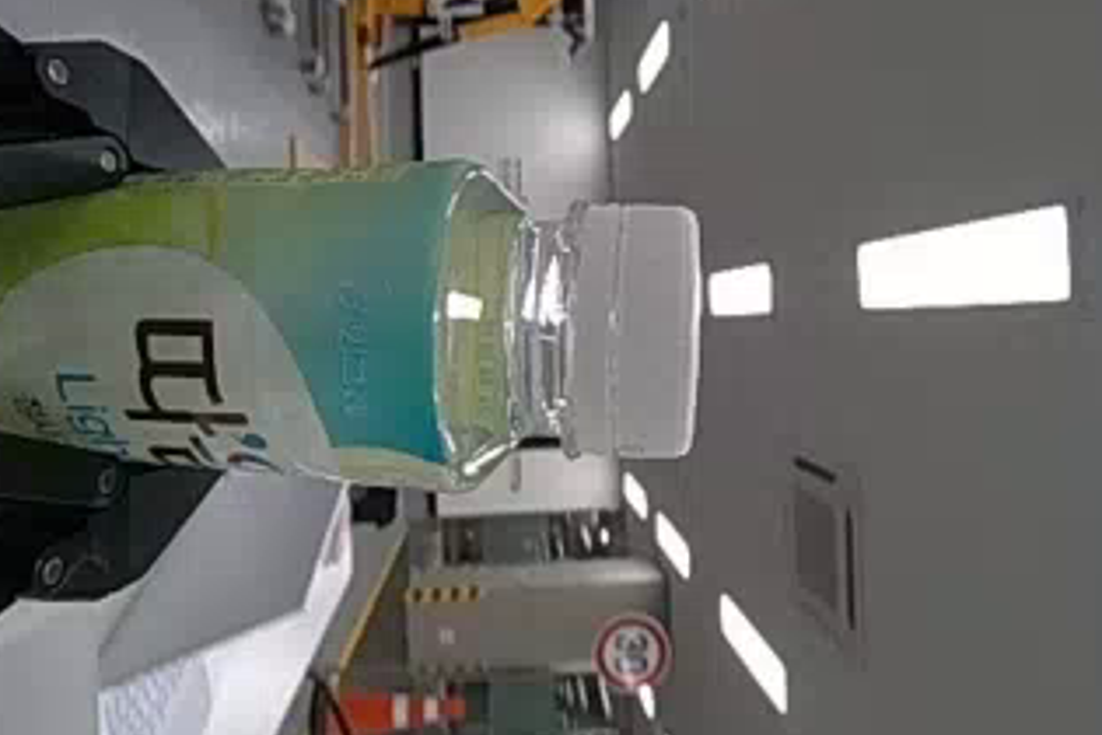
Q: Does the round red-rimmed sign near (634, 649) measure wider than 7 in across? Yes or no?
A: Yes.
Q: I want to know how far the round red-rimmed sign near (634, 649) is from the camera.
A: Roughly 447.9 cm.
